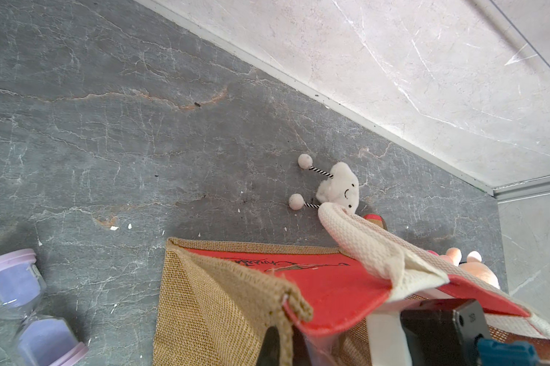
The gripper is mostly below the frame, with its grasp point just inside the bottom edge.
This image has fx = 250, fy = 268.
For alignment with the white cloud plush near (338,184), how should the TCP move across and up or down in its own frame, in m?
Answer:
0.081 meters right / 0.051 meters down
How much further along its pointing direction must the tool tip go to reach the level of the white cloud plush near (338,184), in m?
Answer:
approximately 0.272 meters
